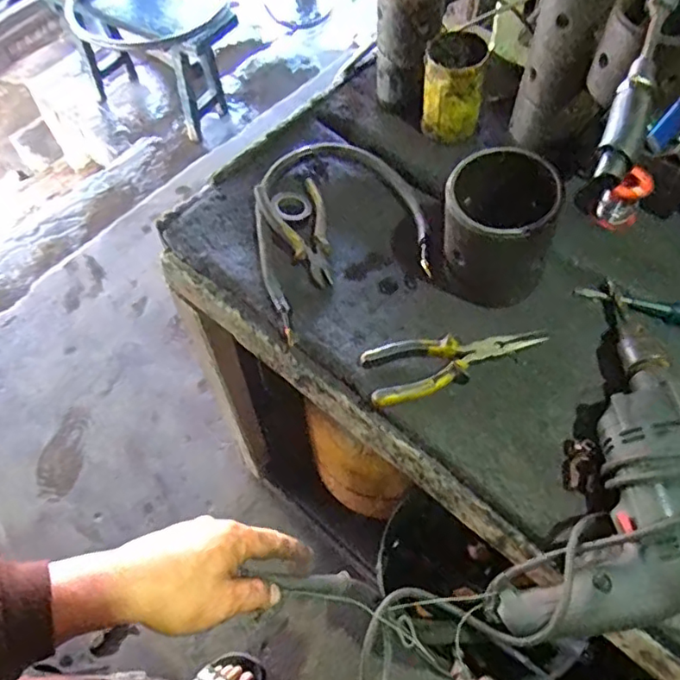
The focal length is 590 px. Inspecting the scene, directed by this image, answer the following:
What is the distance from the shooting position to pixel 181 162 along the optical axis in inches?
79.54

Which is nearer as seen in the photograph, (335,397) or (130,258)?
(335,397)

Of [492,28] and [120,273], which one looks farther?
[120,273]

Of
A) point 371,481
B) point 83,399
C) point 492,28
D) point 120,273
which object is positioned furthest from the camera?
point 120,273

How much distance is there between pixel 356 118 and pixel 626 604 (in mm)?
649

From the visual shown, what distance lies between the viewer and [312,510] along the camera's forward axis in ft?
4.13

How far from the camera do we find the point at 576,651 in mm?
789

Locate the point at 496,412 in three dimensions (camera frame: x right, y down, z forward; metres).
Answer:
(0.158, 0.074, 0.595)

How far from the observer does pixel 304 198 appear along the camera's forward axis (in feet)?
2.43

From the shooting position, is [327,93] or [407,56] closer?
[407,56]

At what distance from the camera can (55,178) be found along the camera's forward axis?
2322mm

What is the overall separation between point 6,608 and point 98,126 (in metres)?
2.07

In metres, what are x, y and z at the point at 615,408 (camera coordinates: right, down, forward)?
(0.248, 0.062, 0.530)

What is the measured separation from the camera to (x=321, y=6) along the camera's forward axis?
2.42 metres

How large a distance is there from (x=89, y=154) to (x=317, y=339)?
1916mm

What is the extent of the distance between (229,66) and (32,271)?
1083 mm

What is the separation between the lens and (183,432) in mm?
1381

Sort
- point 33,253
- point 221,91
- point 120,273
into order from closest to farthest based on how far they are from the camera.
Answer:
point 120,273 → point 33,253 → point 221,91

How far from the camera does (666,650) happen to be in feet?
1.61

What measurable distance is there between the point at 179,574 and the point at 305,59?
2238mm

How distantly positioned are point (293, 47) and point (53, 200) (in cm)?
111.9

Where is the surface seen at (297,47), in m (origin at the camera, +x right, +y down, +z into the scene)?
(-0.173, -1.187, 2.385)

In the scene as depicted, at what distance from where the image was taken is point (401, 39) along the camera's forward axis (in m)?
0.69
